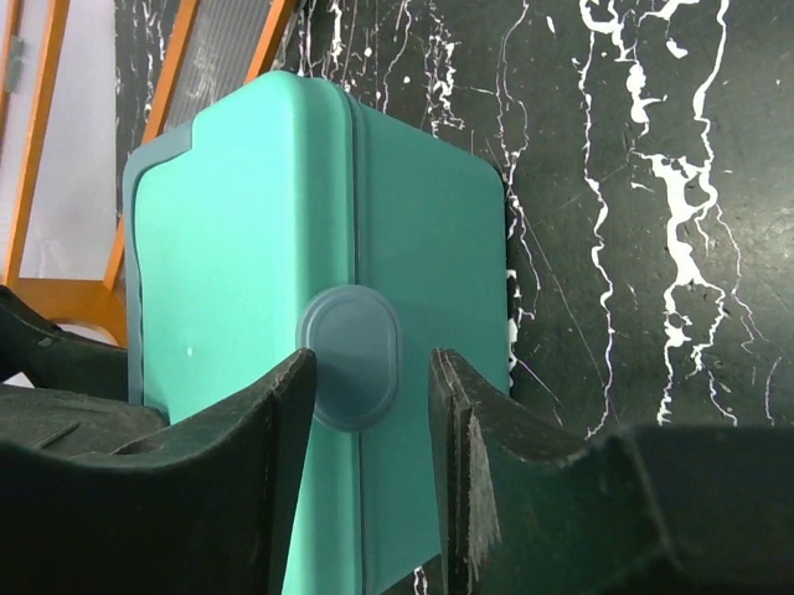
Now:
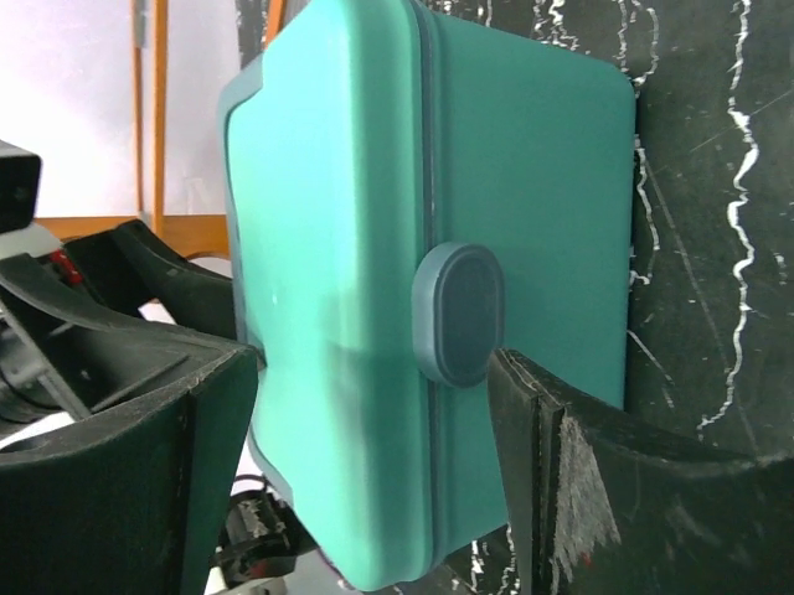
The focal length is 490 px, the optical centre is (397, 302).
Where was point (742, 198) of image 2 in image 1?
[600, 244]
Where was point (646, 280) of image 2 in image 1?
[532, 316]
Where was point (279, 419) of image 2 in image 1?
hidden
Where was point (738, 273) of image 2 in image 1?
[603, 303]
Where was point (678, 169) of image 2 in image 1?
[550, 223]
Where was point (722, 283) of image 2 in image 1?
[592, 312]
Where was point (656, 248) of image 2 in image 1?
[539, 288]
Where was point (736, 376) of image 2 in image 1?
[610, 389]
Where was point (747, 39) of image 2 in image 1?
[592, 127]
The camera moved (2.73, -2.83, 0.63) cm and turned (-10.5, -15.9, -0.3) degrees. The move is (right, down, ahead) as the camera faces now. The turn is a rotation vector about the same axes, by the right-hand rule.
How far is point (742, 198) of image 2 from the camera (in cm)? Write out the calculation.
Match in image 1: (600, 244)
Lens distortion: small
Without the rotation = (600, 244) rotated by (10.5, 15.9, 0.3) degrees = (801, 131)
Disparity in y = 131 - 198 = -67 px
Pixels from centre = 131 - 302 = -171 px
Depth = (focal length · move down - pixels from centre · move ahead) / disparity = (490 · (-2.83) - (-171) · 0.63) / (-67) = (-1386.7 - (-107.73)) / (-67) = -1278.97 / (-67) = 19.1 cm
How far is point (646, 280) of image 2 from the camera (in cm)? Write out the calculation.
Match in image 1: (532, 316)
Lens distortion: small
Without the rotation = (532, 316) rotated by (10.5, 15.9, 0.3) degrees = (698, 222)
Disparity in y = 222 - 280 = -58 px
Pixels from centre = 222 - 302 = -80 px
Depth = (focal length · move down - pixels from centre · move ahead) / disparity = (490 · (-2.83) - (-80) · 0.63) / (-58) = (-1386.7 - (-50.4)) / (-58) = -1336.3 / (-58) = 23.0 cm
